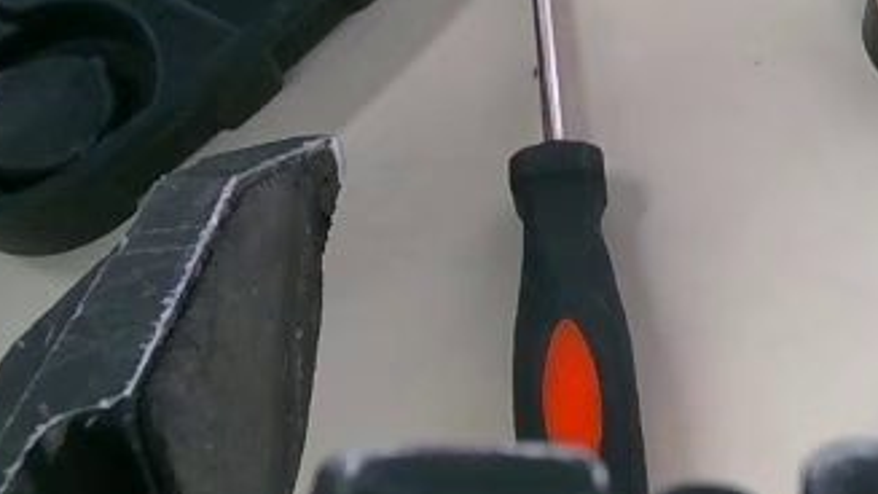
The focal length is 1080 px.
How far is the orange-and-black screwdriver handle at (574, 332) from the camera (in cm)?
21.0
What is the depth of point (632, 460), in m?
0.20
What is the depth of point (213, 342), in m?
0.07
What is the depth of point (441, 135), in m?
0.26
